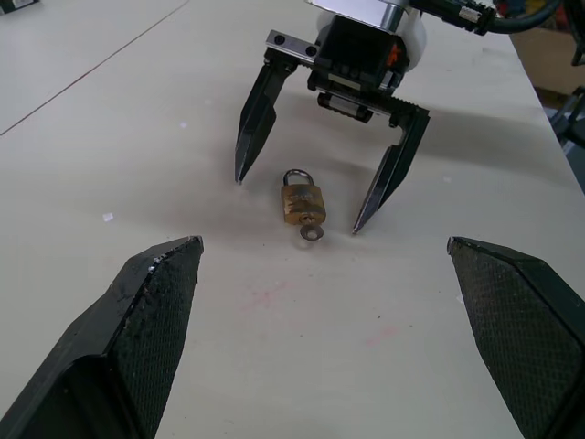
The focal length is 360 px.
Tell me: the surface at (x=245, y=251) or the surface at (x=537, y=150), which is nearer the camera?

The surface at (x=245, y=251) is closest.

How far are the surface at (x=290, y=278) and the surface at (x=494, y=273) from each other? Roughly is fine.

Roughly 0.11m in a straight line.

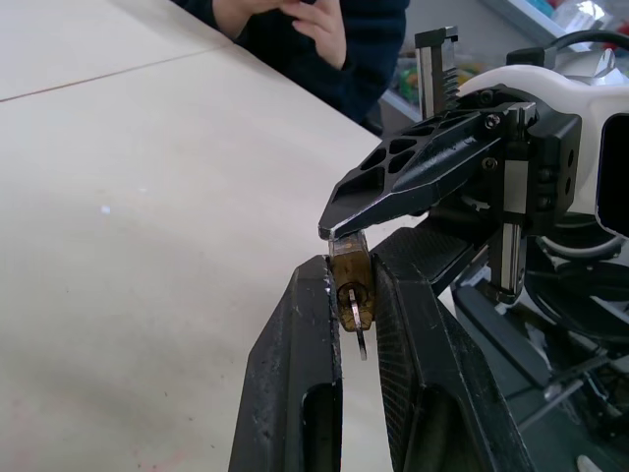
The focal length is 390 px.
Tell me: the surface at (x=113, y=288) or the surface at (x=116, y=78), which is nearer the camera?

The surface at (x=113, y=288) is closest.

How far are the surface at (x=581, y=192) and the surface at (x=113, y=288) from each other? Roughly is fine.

Roughly 0.21m in a straight line.

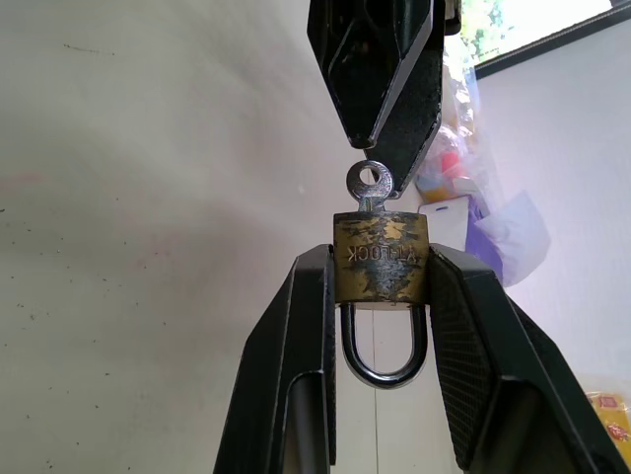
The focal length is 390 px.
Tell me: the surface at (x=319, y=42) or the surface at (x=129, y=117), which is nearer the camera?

The surface at (x=319, y=42) is closest.

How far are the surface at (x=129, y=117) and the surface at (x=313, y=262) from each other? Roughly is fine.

Roughly 0.11m in a straight line.

